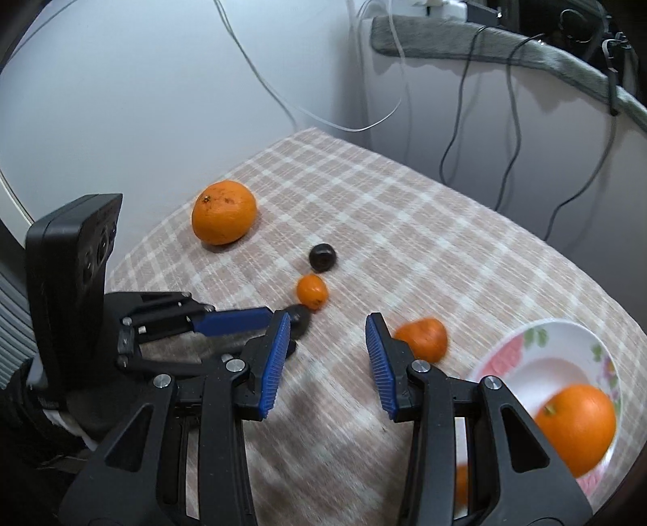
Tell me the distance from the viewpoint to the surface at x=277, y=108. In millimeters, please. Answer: 355
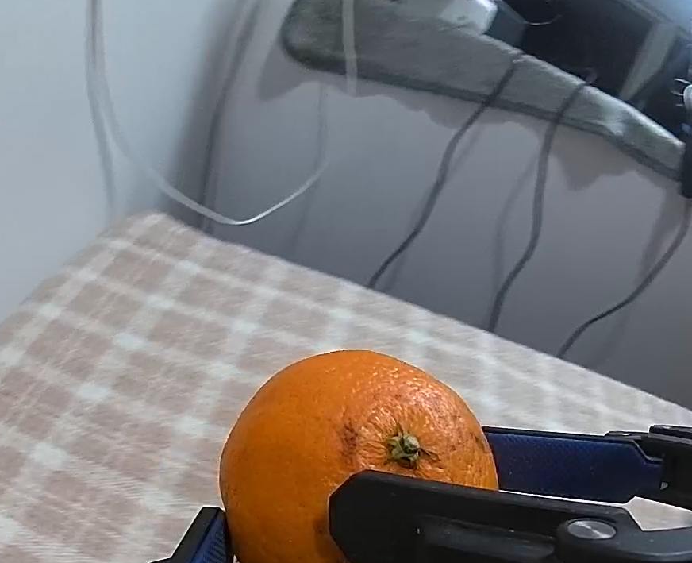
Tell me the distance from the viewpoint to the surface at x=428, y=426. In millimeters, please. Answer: 103
